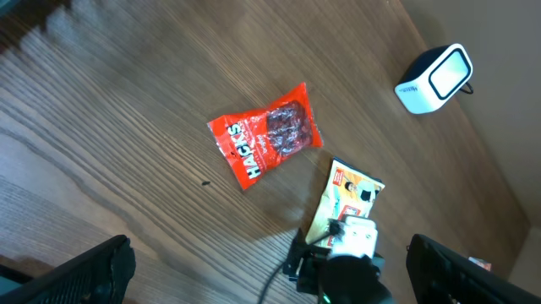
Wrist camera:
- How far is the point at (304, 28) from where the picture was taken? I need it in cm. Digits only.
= 46.3
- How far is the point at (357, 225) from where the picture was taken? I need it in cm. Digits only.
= 34.8
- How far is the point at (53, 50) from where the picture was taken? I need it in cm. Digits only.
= 31.7
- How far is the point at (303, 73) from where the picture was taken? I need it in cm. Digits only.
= 46.9
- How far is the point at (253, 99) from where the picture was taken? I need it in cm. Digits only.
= 43.2
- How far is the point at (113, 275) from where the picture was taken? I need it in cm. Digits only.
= 8.4
